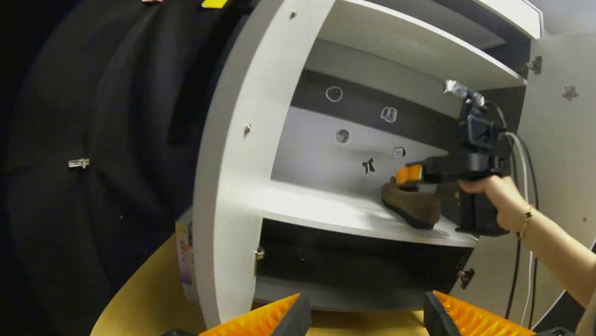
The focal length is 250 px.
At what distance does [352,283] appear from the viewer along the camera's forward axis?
49.2 cm

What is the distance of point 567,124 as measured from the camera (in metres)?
0.223

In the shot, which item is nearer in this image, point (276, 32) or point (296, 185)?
point (276, 32)

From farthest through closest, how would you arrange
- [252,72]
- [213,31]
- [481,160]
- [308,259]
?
[213,31] > [308,259] > [481,160] > [252,72]

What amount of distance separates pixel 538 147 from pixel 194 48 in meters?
1.030

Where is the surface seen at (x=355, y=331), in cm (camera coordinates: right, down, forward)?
(10.8, 44.0, 45.5)

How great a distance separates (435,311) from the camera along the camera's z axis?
95mm

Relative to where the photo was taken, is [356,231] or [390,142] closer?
[356,231]

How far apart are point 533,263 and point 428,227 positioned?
0.771 feet

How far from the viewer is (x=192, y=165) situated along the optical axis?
809 millimetres

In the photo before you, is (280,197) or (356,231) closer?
(356,231)

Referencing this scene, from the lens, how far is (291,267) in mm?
525

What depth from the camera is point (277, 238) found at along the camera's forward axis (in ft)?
2.162

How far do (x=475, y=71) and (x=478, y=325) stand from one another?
1.984 feet

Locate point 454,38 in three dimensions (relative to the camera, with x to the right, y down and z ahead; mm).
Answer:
(278, -303, 349)

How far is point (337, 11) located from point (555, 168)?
54.0 cm

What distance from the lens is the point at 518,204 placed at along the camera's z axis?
216 millimetres

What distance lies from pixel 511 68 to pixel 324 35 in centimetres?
49.6

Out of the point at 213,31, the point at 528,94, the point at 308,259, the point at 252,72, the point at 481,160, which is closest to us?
the point at 252,72

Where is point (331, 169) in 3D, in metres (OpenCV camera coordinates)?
(0.091, 0.005, 0.667)

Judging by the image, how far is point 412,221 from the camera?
44.7 cm

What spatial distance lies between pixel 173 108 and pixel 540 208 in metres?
1.048

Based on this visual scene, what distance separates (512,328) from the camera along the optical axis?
0.054 meters
